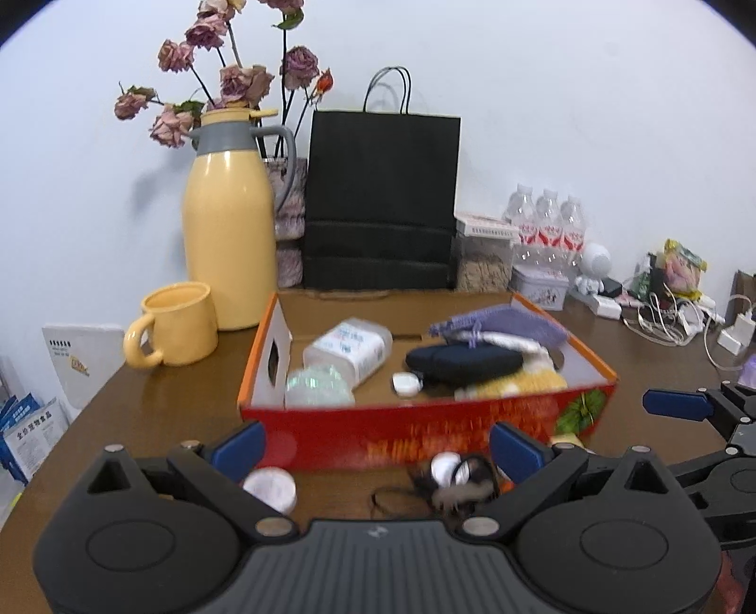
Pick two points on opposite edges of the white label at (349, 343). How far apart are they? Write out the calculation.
Physical size ≈ 6.5 cm
Opposite edges: (332, 329), (378, 366)
Apparent size = √((378 − 332)² + (366 − 329)²) = 59 px
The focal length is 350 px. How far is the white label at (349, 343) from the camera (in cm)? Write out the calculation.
Depth = focal length × physical size / apparent size = 350 × 6.5 / 59 = 38.6 cm
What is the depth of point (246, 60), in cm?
49.9
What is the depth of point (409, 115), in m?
0.491
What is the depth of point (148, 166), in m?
0.593
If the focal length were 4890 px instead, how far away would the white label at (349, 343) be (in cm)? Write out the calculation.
Depth = focal length × physical size / apparent size = 4890 × 6.5 / 59 = 538.7 cm
